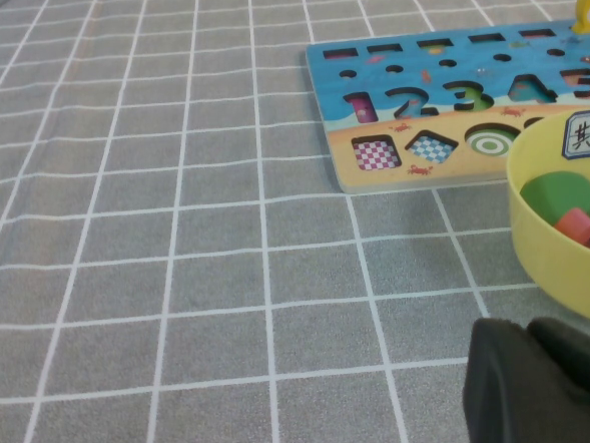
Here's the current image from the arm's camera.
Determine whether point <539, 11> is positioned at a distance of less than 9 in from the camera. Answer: No.
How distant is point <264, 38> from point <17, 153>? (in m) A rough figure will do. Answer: 0.24 m.
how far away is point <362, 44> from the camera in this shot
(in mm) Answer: 520 mm.
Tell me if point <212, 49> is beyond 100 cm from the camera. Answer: No.
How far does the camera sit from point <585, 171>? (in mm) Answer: 335 mm.
